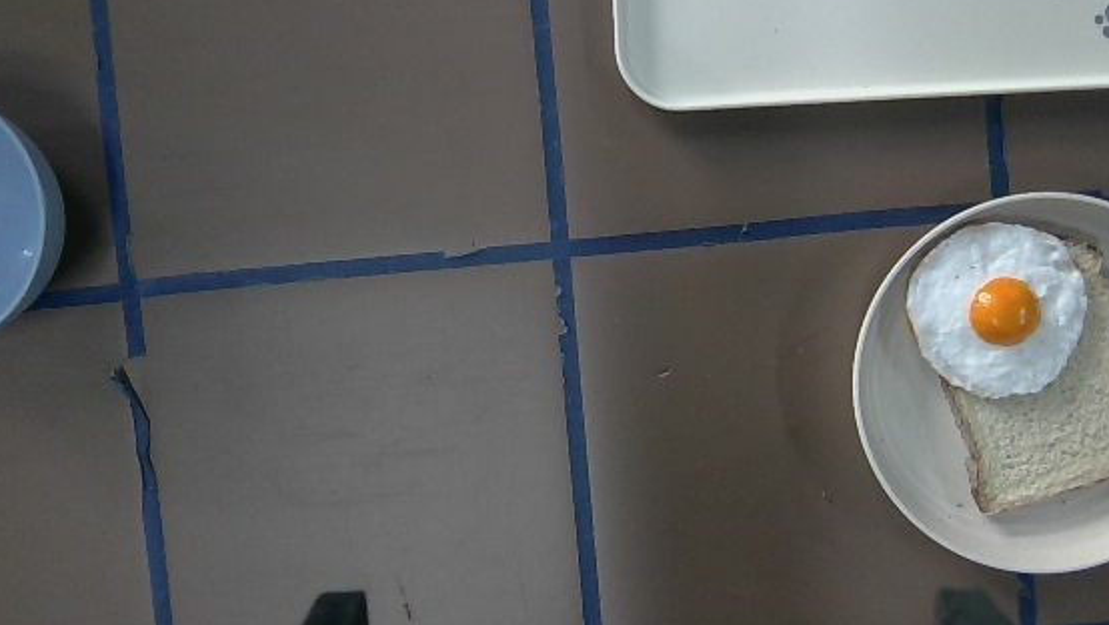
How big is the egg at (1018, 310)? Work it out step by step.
Real size ≈ 9.1 cm
Edge pixels: (907, 310), (1085, 310)
Size in pixels = 1085 − 907 = 178 px
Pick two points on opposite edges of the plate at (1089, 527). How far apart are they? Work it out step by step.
Real size ≈ 19.7 cm
Edge pixels: (1029, 193), (1029, 571)
Size in pixels = 571 − 193 = 378 px
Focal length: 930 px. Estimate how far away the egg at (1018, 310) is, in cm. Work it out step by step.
Depth = focal length × real size ÷ size in pixels = 930 × 9.1 ÷ 178 = 47.5 cm
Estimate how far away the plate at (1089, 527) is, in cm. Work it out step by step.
Depth = focal length × real size ÷ size in pixels = 930 × 19.7 ÷ 378 = 48.5 cm
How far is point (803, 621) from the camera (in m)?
0.51
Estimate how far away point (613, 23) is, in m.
0.49
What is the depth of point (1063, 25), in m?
0.50
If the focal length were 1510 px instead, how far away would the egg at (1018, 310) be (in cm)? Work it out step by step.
Depth = focal length × real size ÷ size in pixels = 1510 × 9.1 ÷ 178 = 77.2 cm
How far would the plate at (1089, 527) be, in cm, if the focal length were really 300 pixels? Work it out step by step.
Depth = focal length × real size ÷ size in pixels = 300 × 19.7 ÷ 378 = 15.6 cm
